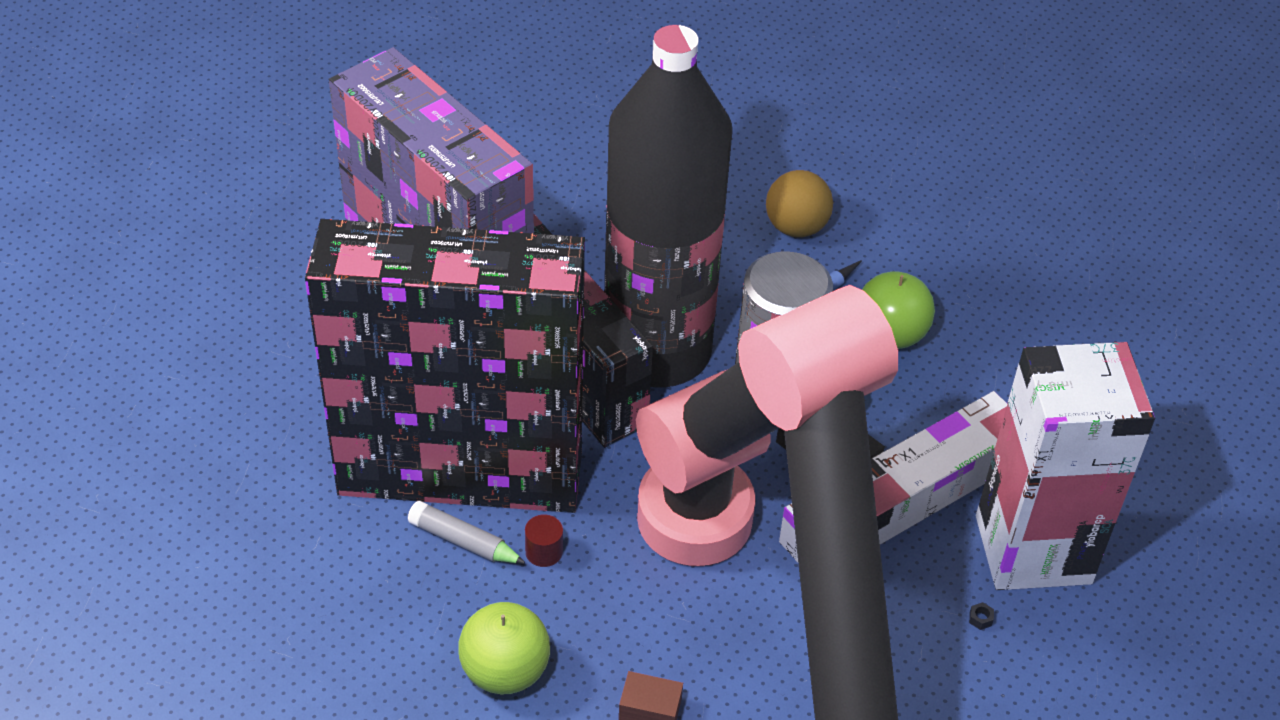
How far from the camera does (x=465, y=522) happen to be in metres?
1.333

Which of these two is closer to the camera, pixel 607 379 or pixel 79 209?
pixel 607 379

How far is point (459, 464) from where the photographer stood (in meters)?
1.326

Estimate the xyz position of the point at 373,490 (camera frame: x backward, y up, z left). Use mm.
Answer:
(-1356, -97, 197)

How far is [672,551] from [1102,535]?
0.996 feet

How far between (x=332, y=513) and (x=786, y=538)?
335mm

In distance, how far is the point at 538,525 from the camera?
131.9 centimetres

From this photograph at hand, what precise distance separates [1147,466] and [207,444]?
719 millimetres

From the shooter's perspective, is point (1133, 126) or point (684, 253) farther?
point (1133, 126)

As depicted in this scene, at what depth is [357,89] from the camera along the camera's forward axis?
1.332 metres

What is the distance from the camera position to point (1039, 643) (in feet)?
4.260

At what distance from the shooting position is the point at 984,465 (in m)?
1.369

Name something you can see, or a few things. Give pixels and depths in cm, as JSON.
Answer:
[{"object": "bottle", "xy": [668, 207], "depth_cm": 129.9}, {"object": "nut", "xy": [982, 610], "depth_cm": 131.1}]

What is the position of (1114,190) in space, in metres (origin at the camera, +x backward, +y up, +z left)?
(-1.615, 0.149, -0.418)

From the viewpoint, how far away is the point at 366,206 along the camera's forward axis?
1401 millimetres

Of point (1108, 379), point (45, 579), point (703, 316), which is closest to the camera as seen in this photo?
point (1108, 379)

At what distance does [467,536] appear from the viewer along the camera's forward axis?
132.4cm

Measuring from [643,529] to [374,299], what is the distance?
276mm
